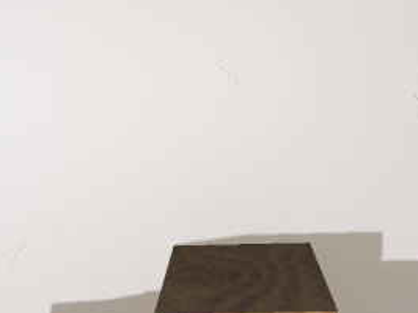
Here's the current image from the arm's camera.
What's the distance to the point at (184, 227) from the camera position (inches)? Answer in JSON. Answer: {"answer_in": 5.2}
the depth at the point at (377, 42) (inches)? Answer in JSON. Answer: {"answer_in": 4.8}
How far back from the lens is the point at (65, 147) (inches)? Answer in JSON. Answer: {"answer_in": 5.1}
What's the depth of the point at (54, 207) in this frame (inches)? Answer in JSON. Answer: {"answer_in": 5.2}
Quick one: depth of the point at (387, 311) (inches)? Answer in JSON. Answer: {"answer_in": 5.3}
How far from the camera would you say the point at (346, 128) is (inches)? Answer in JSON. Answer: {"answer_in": 4.9}
